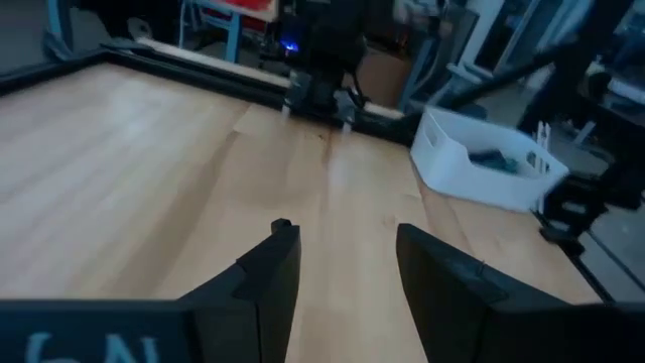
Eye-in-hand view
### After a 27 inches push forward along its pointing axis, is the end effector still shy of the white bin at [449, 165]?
No.

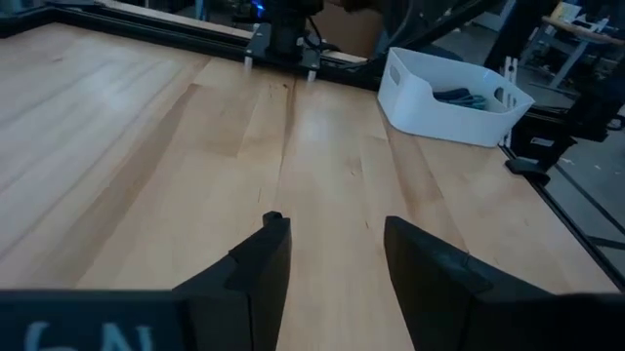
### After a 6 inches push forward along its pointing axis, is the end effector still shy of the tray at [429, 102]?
Yes.

